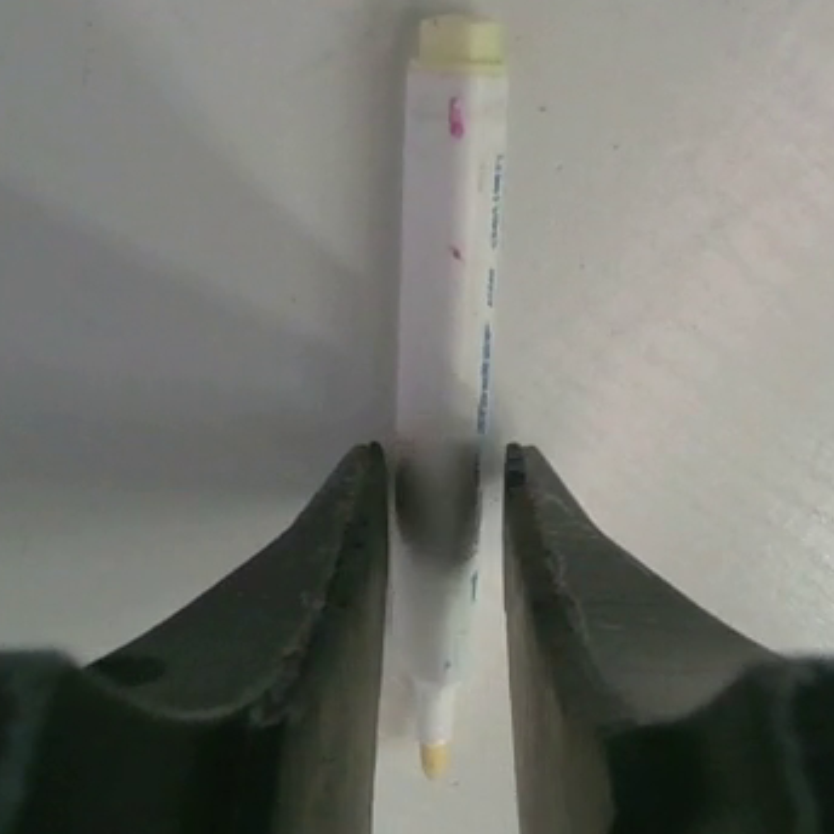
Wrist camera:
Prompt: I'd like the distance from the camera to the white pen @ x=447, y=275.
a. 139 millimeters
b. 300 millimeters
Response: a

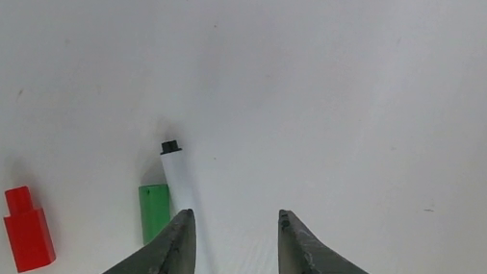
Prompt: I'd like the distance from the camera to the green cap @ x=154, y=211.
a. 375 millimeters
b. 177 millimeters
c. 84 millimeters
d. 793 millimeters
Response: b

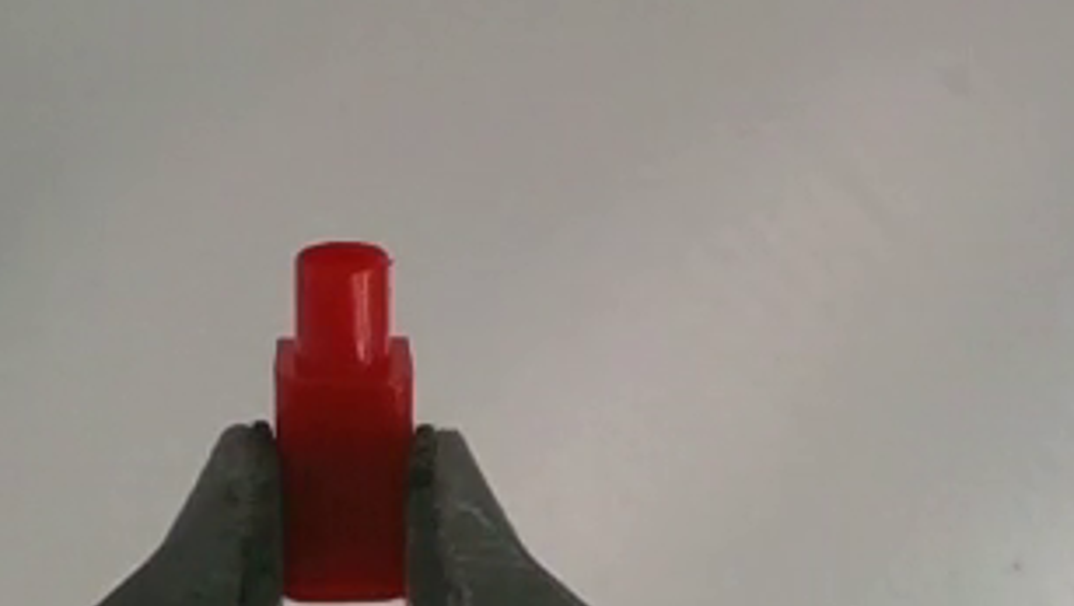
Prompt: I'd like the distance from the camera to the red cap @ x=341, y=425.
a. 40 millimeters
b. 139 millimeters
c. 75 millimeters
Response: b

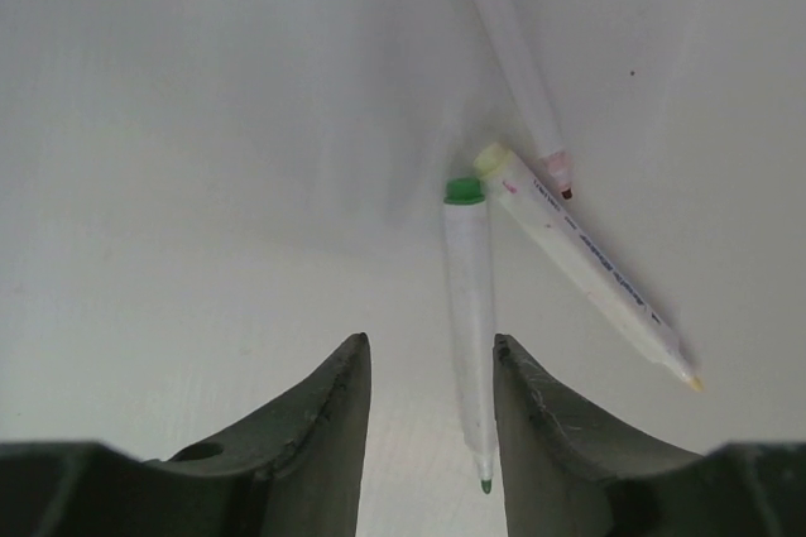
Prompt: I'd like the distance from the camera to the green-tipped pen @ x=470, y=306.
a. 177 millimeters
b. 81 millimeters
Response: a

